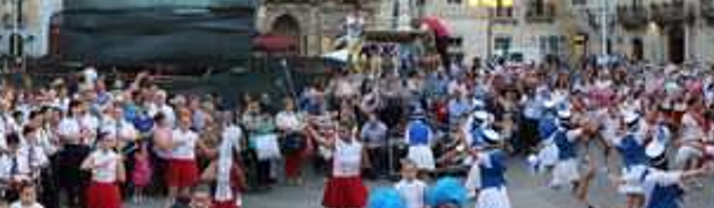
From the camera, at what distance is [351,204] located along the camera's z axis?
1147cm

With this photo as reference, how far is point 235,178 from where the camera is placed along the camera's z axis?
11599mm

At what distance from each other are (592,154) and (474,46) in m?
26.8

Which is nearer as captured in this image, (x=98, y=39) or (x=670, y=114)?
(x=670, y=114)

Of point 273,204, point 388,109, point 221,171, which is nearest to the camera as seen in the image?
point 221,171

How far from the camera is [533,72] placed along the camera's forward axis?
28.0 metres

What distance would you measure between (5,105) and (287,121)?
15.0ft

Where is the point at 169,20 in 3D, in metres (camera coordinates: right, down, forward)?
(-5.06, -2.25, 26.23)

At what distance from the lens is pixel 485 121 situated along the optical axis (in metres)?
13.0

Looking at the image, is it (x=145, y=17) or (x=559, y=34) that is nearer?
(x=145, y=17)

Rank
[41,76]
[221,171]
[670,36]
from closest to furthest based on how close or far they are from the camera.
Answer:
[221,171], [41,76], [670,36]

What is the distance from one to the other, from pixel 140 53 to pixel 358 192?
16010mm

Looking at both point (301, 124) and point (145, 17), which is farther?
point (145, 17)

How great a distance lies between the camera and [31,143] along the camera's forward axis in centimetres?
1179

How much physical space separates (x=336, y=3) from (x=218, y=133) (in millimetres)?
29955

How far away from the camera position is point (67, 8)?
89.0 feet

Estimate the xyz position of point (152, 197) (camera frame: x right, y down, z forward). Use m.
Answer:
(-3.26, 1.49, 15.46)

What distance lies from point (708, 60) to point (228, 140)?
31522 mm

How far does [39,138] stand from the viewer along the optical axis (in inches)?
494

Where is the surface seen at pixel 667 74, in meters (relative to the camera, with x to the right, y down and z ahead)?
(8.41, -0.80, 26.41)

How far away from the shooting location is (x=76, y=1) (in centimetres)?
2717

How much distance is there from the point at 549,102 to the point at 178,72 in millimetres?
12239

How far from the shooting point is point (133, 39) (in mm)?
26321
